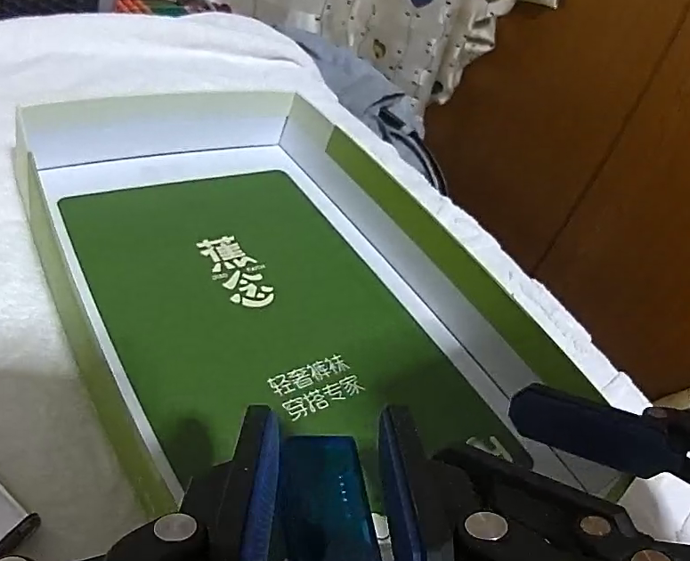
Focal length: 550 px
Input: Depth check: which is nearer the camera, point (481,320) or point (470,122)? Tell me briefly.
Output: Point (481,320) is nearer.
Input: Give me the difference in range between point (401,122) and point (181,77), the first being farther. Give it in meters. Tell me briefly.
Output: Estimated 0.297 m.
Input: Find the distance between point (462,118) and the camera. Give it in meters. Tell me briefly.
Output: The depth is 1.019 m.
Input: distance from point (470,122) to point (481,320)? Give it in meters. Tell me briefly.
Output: Estimated: 0.873 m.
